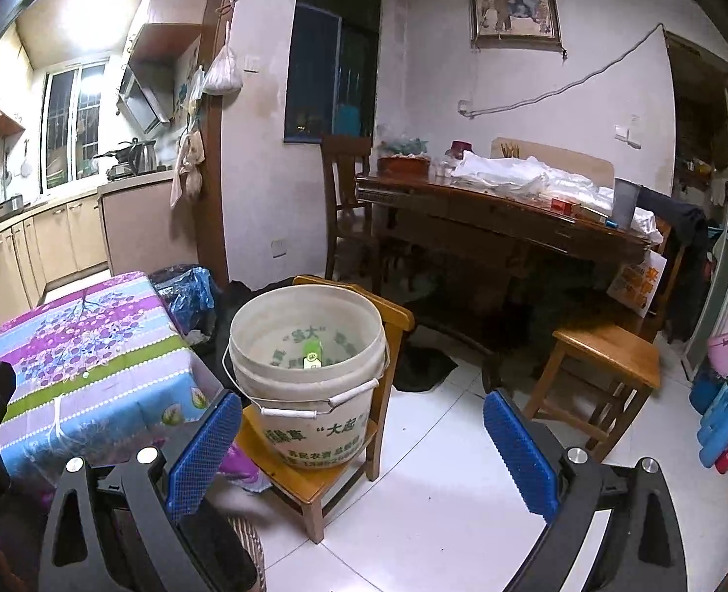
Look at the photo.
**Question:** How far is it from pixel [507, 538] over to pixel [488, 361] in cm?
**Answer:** 69 cm.

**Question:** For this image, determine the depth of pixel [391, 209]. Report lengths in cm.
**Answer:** 102 cm.

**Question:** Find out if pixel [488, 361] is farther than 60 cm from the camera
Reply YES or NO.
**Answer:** YES.

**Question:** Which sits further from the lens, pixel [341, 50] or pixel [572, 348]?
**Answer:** Pixel [341, 50].

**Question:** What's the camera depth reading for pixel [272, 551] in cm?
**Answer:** 54 cm.

